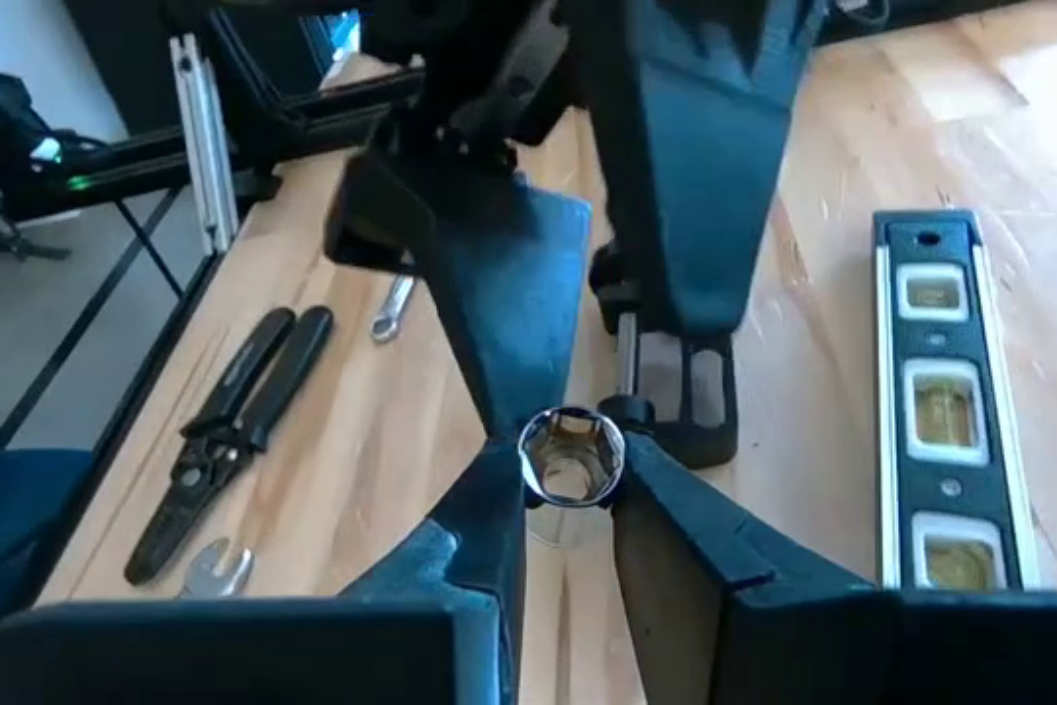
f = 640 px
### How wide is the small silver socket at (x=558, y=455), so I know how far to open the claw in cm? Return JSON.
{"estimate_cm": 1.6}

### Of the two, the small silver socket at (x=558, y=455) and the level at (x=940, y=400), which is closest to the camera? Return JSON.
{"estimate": "small silver socket"}

